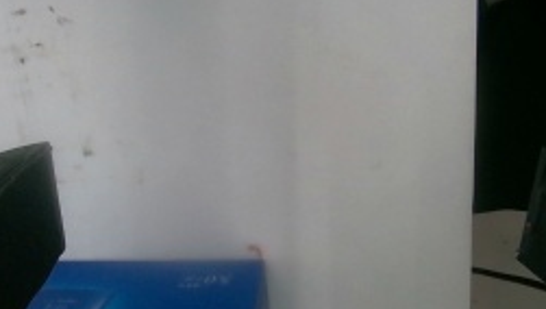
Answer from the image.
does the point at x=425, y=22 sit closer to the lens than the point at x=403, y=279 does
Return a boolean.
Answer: true
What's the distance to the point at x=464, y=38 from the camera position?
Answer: 28.6 centimetres
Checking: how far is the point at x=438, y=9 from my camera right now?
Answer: 28.2 centimetres
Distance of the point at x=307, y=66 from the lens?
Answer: 29.5 centimetres
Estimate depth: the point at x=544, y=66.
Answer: 39.0 centimetres
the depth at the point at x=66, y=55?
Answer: 30.2 centimetres
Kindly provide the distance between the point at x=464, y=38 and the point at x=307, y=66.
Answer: 9.4 centimetres
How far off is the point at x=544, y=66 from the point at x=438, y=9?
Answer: 16.2 centimetres
